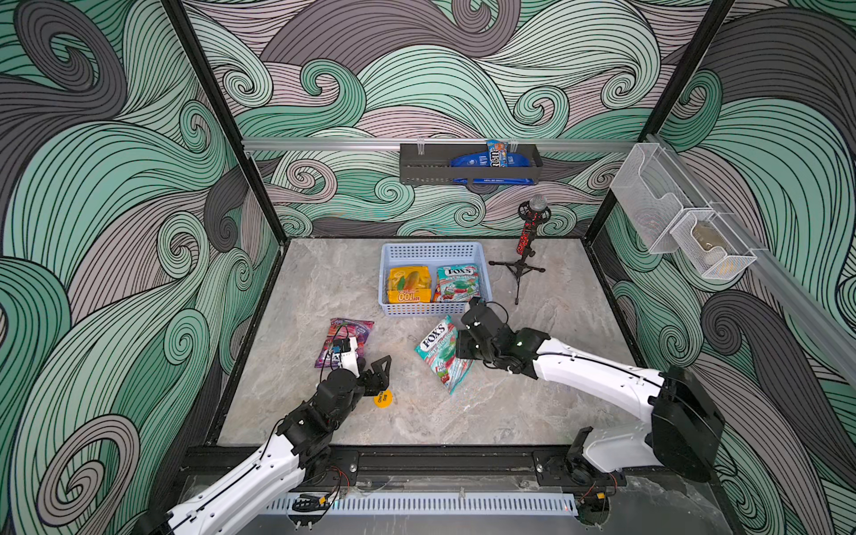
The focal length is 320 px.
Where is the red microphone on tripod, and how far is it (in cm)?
(536, 211), 96.2 cm
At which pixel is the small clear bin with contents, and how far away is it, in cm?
(716, 252), 64.7 cm
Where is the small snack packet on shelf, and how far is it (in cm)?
(498, 149), 92.5 cm
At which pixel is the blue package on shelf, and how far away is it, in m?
(514, 159), 0.939 m
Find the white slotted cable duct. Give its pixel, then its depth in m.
(559, 504), 0.707 m
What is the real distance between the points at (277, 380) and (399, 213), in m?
0.670
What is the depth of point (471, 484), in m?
0.731
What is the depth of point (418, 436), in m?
0.798
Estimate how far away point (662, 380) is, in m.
0.448
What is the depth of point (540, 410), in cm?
83.6
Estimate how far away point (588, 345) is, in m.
0.958
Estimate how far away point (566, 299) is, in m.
1.061
